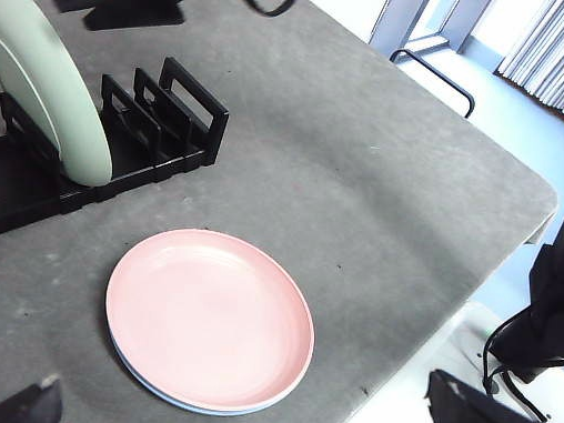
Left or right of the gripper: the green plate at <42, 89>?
left
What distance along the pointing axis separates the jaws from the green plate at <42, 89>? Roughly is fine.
33 centimeters
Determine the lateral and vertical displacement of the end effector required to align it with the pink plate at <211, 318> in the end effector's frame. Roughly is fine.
left: 4 centimeters, down: 15 centimeters
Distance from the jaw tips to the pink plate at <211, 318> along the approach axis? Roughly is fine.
34 centimeters
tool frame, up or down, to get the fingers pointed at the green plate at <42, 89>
up
